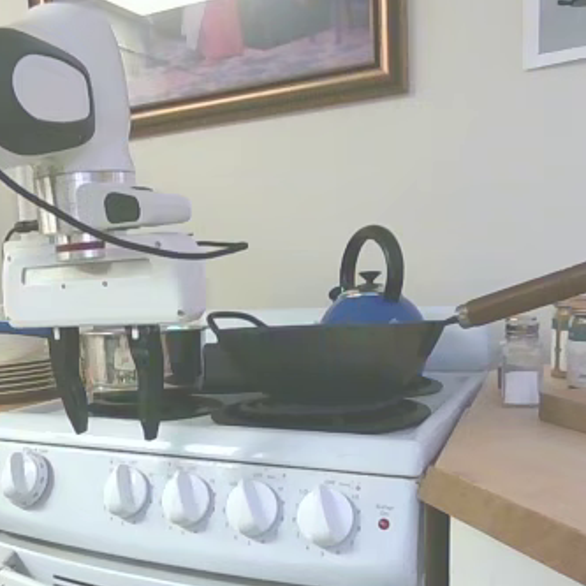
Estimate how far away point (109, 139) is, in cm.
56.1
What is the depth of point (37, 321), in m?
0.626
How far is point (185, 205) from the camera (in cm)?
57.0
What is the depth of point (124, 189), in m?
0.559
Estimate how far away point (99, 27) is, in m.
0.554
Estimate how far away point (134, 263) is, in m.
0.565
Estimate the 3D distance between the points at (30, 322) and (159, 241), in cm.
16.3
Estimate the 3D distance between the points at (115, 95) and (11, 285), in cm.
19.3
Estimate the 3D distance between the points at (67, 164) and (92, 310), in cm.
12.0
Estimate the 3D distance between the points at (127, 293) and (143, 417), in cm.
10.7
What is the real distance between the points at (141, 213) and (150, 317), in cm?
8.4
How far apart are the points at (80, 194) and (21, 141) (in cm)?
7.5
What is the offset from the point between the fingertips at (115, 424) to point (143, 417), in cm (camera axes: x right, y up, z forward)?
2.8, 0.9, -3.1
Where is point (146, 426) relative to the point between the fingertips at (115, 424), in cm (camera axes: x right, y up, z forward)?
3.1, 0.1, -3.1
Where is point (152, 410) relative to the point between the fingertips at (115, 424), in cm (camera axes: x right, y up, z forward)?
3.5, 1.5, -2.8
